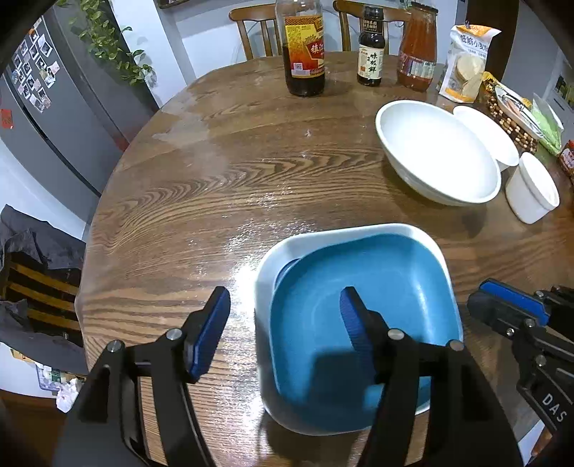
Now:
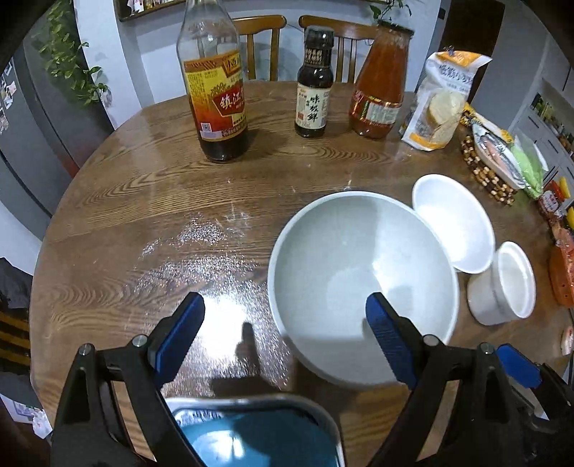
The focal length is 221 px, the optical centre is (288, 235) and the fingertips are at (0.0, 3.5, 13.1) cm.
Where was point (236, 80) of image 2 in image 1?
[321, 35]
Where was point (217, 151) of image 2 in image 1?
[302, 88]
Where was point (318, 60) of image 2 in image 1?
[374, 28]
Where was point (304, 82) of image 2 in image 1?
[365, 43]
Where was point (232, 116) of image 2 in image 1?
[318, 59]
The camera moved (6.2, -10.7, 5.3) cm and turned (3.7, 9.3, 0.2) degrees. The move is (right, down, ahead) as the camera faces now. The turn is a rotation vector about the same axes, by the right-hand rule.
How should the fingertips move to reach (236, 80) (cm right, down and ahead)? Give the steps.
In image 1: (321, 35)
Lens distortion: too large to triangulate
Estimated depth ~ 17.8 cm
Right of the camera ~ -5.2 cm
Down from the camera ~ -15.6 cm
Offset = (right, down, depth) - fingertips = (-5.2, -15.6, 17.8) - (0.0, 3.5, 13.1) = (-5.2, -19.1, 4.7) cm
Between the fingers? no
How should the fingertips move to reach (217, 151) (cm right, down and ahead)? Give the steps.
In image 1: (302, 88)
Lens distortion: too large to triangulate
Estimated depth ~ 24.4 cm
Right of the camera ~ -8.5 cm
Down from the camera ~ -10.1 cm
Offset = (right, down, depth) - fingertips = (-8.5, -10.1, 24.4) - (0.0, 3.5, 13.1) = (-8.5, -13.6, 11.3) cm
Between the fingers? no
